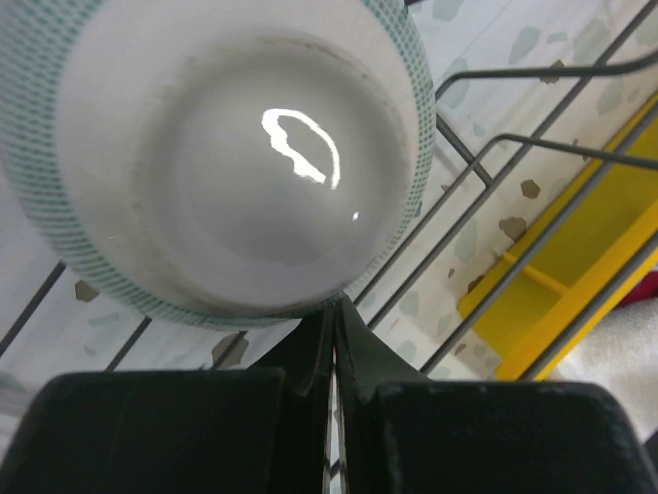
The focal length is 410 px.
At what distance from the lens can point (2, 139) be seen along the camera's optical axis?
0.223ft

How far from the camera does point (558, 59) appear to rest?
17.3 cm

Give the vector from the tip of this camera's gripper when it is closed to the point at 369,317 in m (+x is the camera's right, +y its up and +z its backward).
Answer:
(0.017, -0.013, -0.046)

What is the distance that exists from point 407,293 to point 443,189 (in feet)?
0.173

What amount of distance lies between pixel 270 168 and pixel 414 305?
0.433 feet

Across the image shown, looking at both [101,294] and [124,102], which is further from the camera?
[101,294]

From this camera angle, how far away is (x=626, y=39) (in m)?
0.181

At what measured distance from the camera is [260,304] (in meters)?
0.101

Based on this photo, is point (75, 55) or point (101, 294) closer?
point (75, 55)

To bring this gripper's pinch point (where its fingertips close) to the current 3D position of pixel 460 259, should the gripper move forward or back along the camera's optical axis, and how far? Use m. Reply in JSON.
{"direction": "forward", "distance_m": 0.051}

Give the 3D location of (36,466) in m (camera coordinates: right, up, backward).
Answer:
(-0.022, -0.016, -0.029)

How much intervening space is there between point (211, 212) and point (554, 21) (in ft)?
0.541

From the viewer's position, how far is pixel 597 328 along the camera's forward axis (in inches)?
7.62

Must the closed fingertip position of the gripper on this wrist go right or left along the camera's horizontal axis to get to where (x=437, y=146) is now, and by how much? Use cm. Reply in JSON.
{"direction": "right", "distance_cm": 4.4}

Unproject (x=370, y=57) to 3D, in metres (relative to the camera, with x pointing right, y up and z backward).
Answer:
(0.007, 0.043, -0.089)

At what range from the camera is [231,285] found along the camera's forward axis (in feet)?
0.313

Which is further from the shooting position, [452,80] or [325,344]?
[452,80]

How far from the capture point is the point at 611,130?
0.200 metres

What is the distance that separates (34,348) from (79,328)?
1.6 centimetres

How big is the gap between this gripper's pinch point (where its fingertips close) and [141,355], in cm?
8.2

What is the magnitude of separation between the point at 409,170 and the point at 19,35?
0.084 metres

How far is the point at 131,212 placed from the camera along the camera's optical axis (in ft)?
0.260

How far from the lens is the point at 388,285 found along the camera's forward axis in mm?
191

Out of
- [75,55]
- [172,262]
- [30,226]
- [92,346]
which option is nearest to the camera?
[75,55]

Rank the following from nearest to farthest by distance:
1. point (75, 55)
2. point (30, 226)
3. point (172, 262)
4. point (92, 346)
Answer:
1. point (75, 55)
2. point (172, 262)
3. point (30, 226)
4. point (92, 346)

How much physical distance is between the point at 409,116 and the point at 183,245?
63 millimetres

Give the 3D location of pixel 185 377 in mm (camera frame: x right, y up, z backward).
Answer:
(-13, -10, -34)
